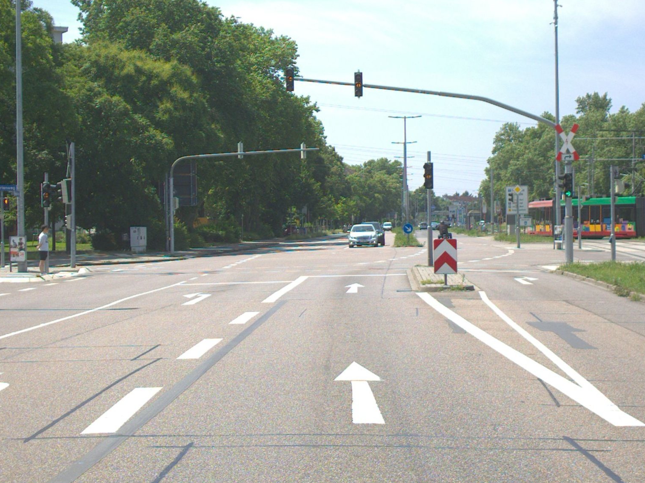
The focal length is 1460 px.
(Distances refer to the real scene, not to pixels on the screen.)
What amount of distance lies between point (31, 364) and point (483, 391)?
19.1ft

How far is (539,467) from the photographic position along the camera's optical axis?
30.2 feet

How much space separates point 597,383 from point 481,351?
3453mm

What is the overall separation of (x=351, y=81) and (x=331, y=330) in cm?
2858

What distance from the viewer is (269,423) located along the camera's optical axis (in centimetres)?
1124

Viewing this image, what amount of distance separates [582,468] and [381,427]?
2134 mm

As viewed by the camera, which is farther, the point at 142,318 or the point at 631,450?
the point at 142,318

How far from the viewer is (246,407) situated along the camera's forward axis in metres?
12.3

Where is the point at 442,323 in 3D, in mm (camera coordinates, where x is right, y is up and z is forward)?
(1840, -1247, 22442)

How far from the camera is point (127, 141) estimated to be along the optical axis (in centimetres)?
7759

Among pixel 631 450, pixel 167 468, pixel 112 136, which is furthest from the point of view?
pixel 112 136

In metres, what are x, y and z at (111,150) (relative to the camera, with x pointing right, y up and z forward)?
(-11.24, 4.85, 77.70)

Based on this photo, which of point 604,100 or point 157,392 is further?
point 604,100

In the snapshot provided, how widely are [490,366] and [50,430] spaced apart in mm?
6075

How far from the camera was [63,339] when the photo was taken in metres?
20.5

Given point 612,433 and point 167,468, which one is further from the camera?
point 612,433

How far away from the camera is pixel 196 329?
2179 centimetres

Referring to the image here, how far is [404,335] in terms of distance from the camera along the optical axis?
19.9 m

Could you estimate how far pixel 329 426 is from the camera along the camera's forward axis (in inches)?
435

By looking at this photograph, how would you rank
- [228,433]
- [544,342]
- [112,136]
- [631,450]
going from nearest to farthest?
[631,450] → [228,433] → [544,342] → [112,136]

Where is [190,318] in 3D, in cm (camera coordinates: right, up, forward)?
(-221, -128, 2438)

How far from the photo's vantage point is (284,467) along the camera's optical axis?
917 cm

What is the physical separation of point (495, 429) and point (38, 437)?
11.2 feet
